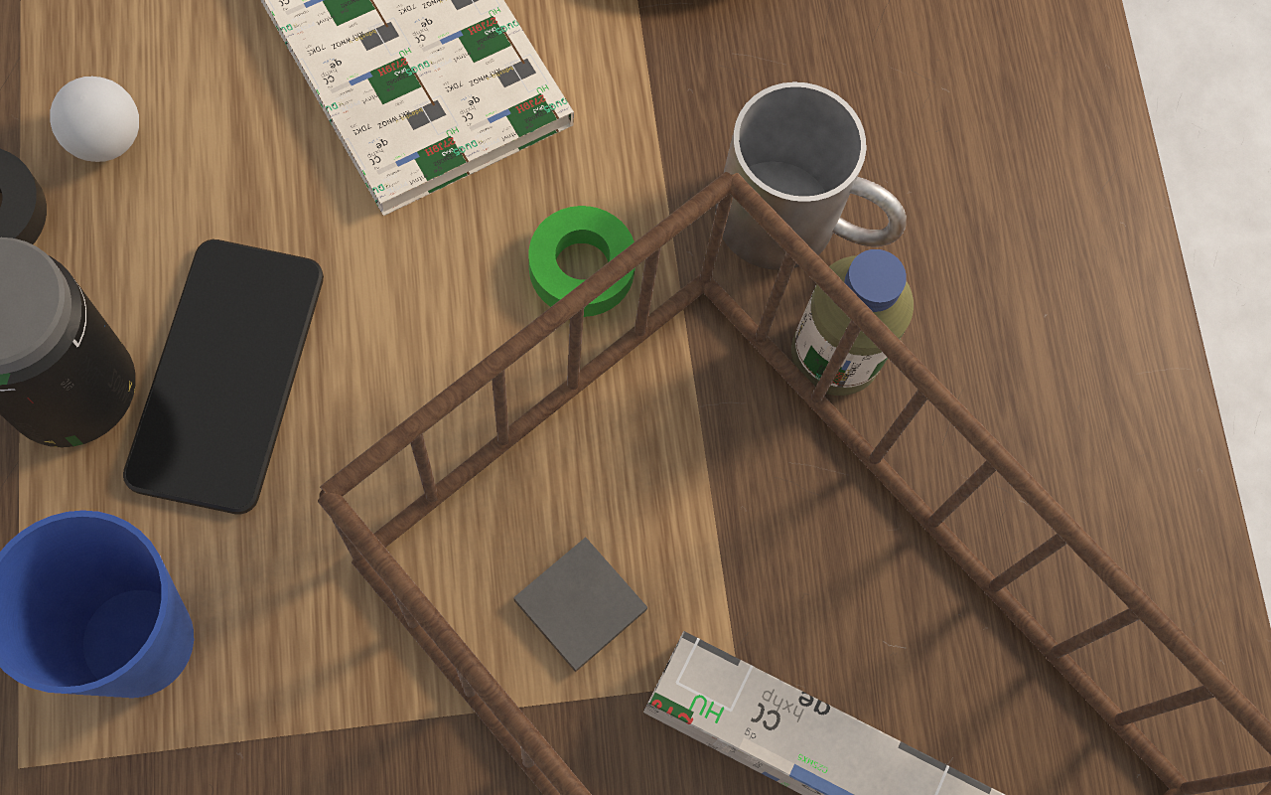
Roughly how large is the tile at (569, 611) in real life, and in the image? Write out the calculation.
Actual span ≈ 5.2 cm
Opposite edges: (544, 634), (616, 572)
Span in the image = √((616 - 544)² + (634 - 572)²) = 95 px
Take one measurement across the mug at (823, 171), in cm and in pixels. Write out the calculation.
Actual span ≈ 11.6 cm
Opposite edges: (746, 103), (899, 237)
Span in the image = √((899 - 746)² + (237 - 103)²) = 203 px
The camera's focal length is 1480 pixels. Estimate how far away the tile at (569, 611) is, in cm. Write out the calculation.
Depth = focal length · actual span / span in the image = 1480 · 5.2 / 95 = 81.0 cm
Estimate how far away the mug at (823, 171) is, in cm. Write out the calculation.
Depth = focal length · actual span / span in the image = 1480 · 11.6 / 203 = 84.6 cm
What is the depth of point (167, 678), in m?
0.771
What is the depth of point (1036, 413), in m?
0.870
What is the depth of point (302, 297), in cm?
85.7
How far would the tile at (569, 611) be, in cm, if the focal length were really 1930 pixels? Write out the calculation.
Depth = focal length · actual span / span in the image = 1930 · 5.2 / 95 = 105.6 cm
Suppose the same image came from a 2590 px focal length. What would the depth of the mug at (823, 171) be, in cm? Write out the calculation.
Depth = focal length · actual span / span in the image = 2590 · 11.6 / 203 = 148.0 cm
